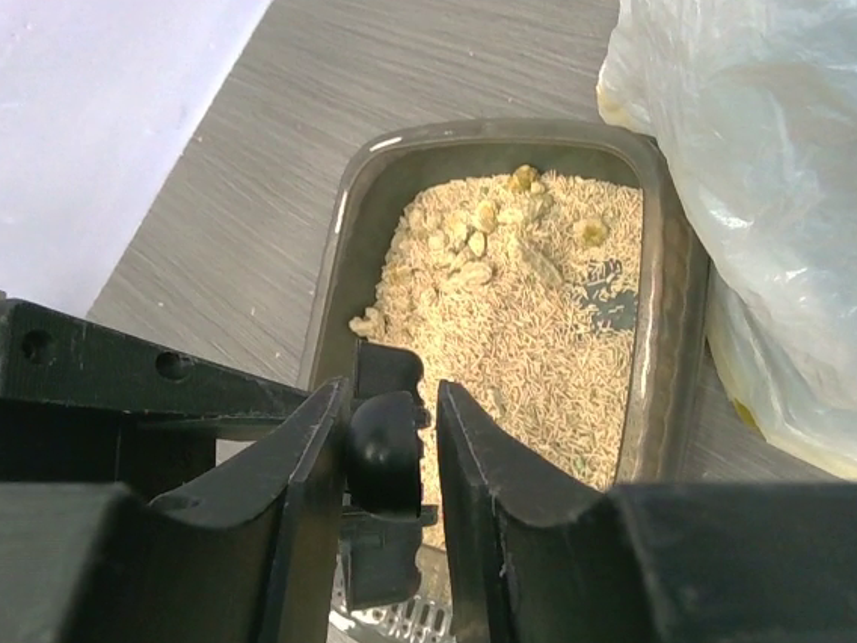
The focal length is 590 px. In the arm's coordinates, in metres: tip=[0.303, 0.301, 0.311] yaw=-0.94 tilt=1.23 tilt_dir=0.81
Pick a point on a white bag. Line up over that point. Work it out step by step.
White bag: pixel (749, 59)
Spot straight below the gripper: (591, 467)
Error right in the picture ≈ 0.097 m
Error up in the picture ≈ 0.097 m
Picture right, in the arm's axes = (cos(yaw), sin(yaw)) = (cos(-0.94), sin(-0.94)) = (0.590, -0.808)
Picture up, in the arm's axes = (-sin(yaw), cos(yaw)) = (0.808, 0.590)
Move = error right × picture right + error up × picture up = 0.097 × (0.590, -0.808) + 0.097 × (0.808, 0.590) = (0.136, -0.021) m
Goal = tip + move = (0.303, 0.301) + (0.136, -0.021) = (0.439, 0.280) m
Length of the move = √(0.136² + (-0.021)²) = 0.138 m
Already lined up (within 0.02 m)? 0.138 ≥ 0.02, so no
